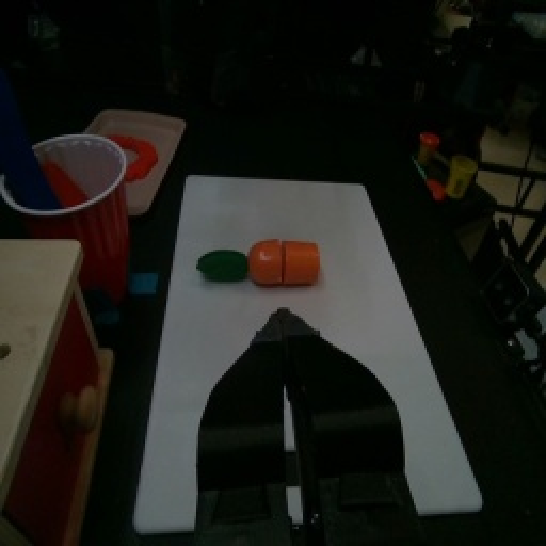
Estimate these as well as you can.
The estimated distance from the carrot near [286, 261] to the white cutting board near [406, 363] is 0.15 m.
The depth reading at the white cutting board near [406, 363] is 0.34 m.
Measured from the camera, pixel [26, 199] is 0.28 m away.
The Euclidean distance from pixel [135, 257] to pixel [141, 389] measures 0.15 m.
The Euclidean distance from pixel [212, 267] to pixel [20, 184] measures 0.18 m.
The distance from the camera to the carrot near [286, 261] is 0.37 m.
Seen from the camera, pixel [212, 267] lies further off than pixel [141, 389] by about 0.07 m.
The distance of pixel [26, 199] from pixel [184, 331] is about 0.16 m.
